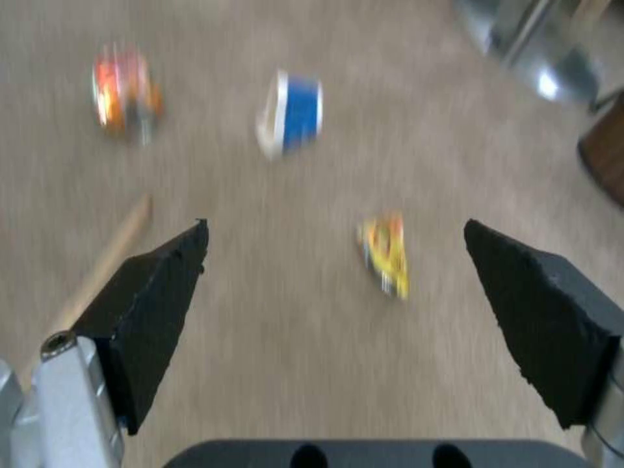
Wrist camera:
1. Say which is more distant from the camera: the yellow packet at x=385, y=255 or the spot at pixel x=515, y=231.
spot at pixel x=515, y=231
